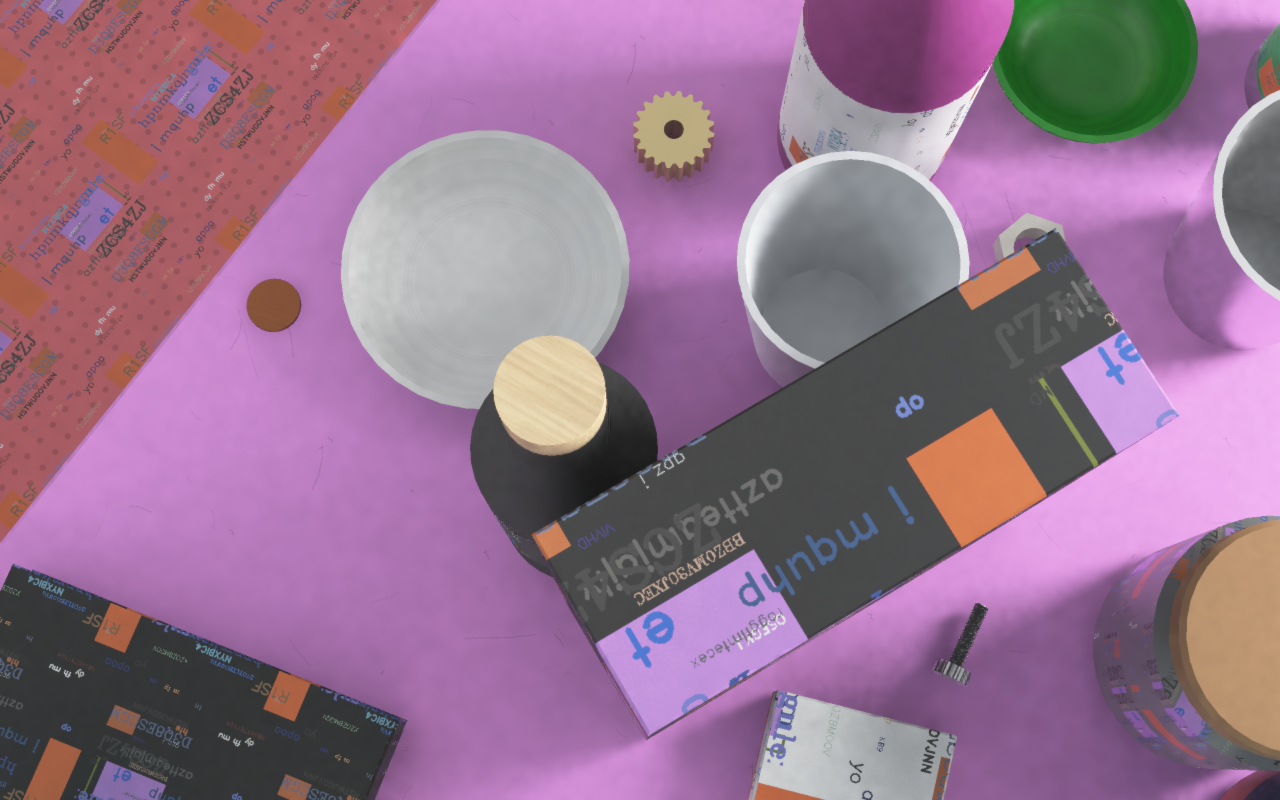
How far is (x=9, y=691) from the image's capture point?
67.1 centimetres

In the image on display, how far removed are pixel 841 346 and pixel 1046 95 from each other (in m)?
0.136

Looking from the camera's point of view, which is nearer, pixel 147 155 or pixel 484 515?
pixel 484 515

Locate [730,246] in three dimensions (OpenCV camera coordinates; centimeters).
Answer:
(3.7, -6.2, 72.8)

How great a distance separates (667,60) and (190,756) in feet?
1.099

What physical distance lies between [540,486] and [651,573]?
0.233 feet

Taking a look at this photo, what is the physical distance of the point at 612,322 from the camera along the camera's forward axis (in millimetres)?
697

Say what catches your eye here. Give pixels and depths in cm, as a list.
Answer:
- coin (273, 305): 72.1 cm
- bottle (555, 437): 47.9 cm

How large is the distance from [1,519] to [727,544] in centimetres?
130.1

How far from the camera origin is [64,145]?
1697 millimetres

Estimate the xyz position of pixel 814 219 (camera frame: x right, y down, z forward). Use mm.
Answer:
(65, -68, 672)

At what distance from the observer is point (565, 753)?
68.9cm

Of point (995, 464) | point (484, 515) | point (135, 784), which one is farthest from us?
point (484, 515)

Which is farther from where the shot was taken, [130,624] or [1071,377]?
[130,624]

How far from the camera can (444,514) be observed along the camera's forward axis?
70.7cm

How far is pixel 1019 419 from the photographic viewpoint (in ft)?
1.591

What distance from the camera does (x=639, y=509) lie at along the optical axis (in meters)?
0.480

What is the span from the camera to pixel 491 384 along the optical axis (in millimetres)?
705
